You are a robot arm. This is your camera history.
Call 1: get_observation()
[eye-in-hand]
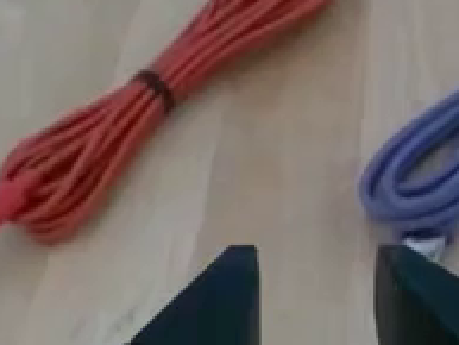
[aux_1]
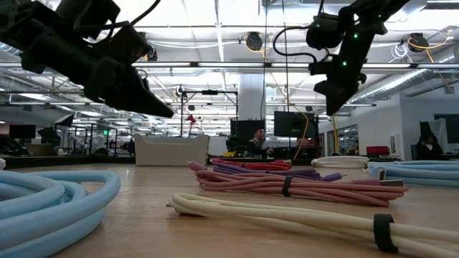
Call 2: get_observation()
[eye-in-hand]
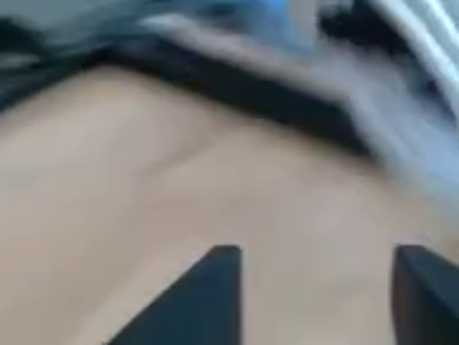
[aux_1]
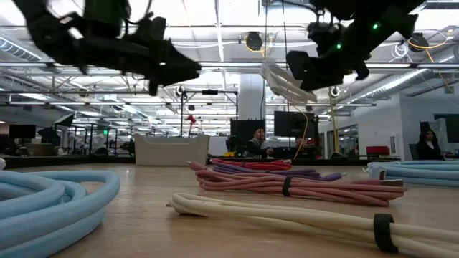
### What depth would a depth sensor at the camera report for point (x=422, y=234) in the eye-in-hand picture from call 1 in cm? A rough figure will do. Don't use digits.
twenty-one centimetres

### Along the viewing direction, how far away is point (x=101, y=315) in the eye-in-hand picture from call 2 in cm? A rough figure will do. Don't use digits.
thirty-nine centimetres

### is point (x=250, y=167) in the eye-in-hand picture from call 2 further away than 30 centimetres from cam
yes

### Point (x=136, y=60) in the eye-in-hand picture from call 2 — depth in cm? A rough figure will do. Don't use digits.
sixty-eight centimetres

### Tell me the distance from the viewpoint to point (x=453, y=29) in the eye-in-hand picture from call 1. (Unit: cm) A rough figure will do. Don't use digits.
twenty-seven centimetres

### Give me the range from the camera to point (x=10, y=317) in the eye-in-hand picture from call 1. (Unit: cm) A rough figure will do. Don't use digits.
twenty-three centimetres

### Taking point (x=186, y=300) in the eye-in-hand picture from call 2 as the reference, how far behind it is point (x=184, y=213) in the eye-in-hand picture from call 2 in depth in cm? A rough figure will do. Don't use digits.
forty-one centimetres

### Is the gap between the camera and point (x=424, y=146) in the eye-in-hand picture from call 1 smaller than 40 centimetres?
yes

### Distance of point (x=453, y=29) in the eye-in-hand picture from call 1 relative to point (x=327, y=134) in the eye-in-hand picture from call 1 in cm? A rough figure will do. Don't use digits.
six centimetres

